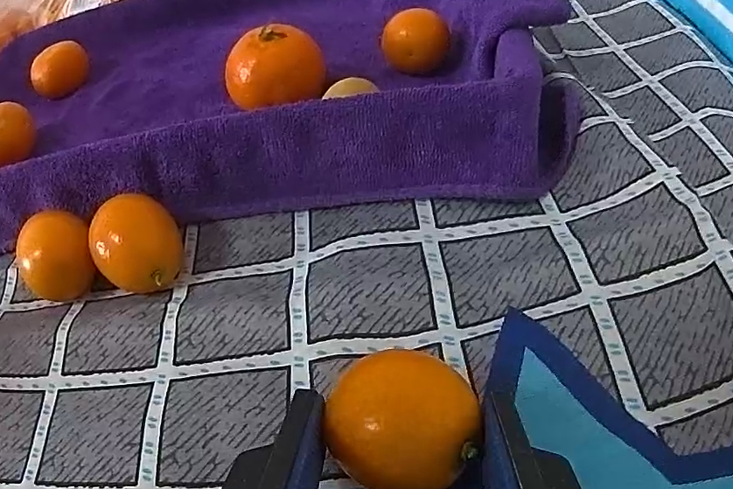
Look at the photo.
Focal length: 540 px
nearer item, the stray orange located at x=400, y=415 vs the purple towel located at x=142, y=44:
stray orange
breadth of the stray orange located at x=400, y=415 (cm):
3
